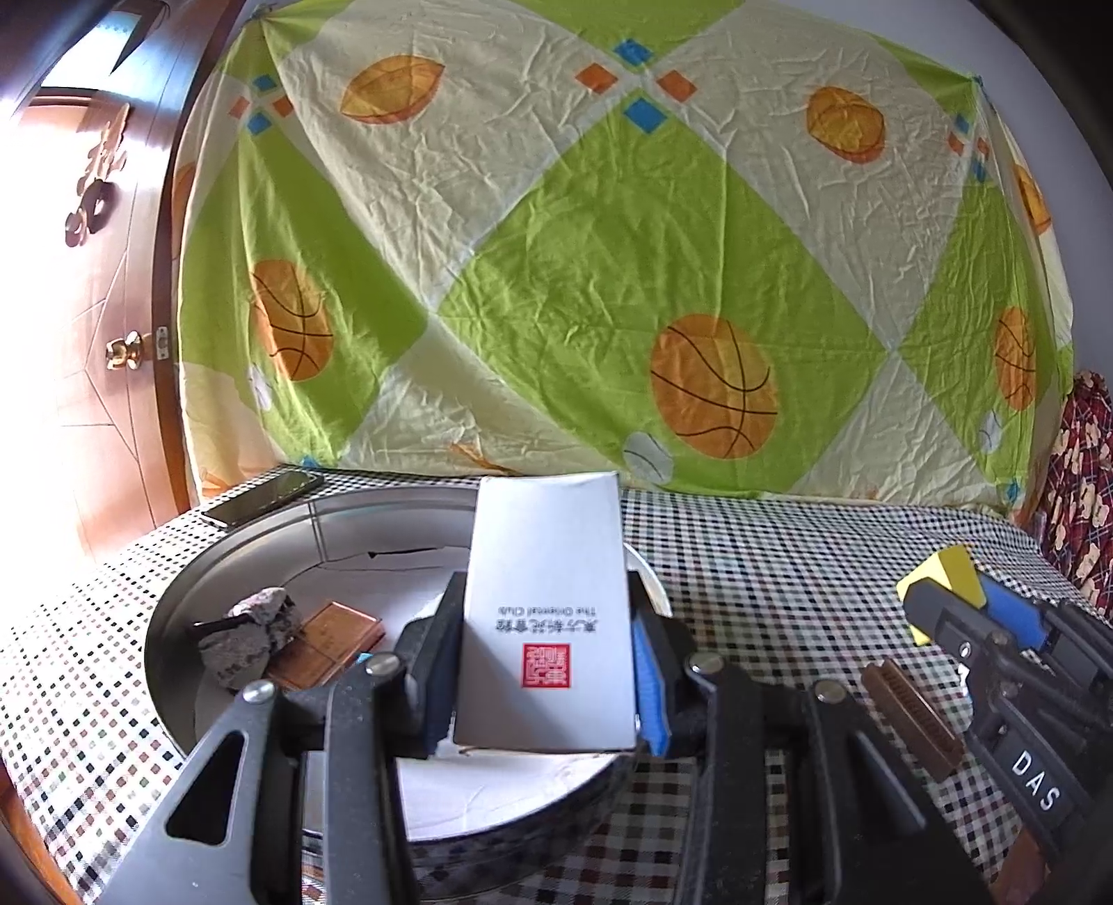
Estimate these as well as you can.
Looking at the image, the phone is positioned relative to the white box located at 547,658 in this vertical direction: up.
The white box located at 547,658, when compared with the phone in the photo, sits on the right.
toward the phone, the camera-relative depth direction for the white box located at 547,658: farther
